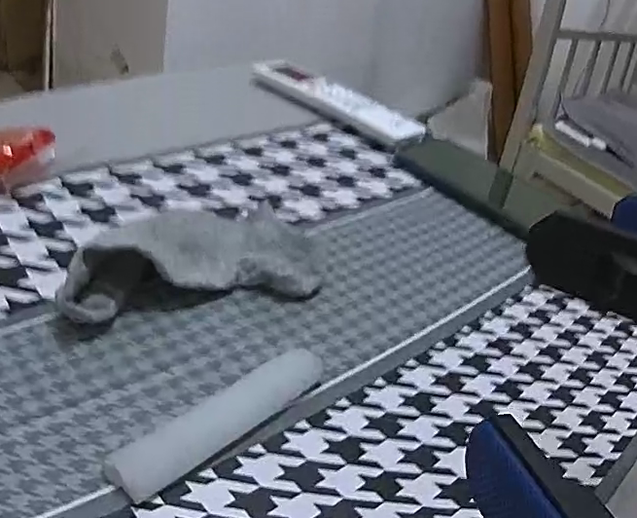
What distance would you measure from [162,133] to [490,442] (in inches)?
16.28

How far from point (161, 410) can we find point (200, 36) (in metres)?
1.348

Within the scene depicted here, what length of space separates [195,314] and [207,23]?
50.82 inches

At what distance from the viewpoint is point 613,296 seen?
12.3cm

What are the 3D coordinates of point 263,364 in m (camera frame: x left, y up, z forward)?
(0.024, -0.048, 0.267)

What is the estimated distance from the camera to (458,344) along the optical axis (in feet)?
1.052

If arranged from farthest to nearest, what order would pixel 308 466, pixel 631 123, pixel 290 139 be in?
pixel 631 123 > pixel 290 139 > pixel 308 466

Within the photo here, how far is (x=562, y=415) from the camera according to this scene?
290 mm

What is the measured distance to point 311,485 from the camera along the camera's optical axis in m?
0.230

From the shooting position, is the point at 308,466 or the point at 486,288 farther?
the point at 486,288

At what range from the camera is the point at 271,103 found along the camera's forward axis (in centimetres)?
55.6

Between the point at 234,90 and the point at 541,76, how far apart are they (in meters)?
1.058

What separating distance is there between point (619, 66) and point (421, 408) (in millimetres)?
1986

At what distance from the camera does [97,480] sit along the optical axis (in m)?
0.210

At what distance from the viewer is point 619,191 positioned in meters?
1.326

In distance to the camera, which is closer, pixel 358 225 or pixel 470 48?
pixel 358 225

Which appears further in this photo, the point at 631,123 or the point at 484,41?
the point at 484,41

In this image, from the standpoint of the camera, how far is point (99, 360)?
260 mm

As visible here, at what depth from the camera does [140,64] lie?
1489 millimetres

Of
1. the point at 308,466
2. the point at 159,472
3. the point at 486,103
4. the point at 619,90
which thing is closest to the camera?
the point at 159,472

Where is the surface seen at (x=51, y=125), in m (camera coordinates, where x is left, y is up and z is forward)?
(0.217, 0.111, 0.448)

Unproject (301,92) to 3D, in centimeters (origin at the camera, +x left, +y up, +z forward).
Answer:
(1.3, 15.8, 55.6)

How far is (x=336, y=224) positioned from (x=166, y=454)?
0.719 feet
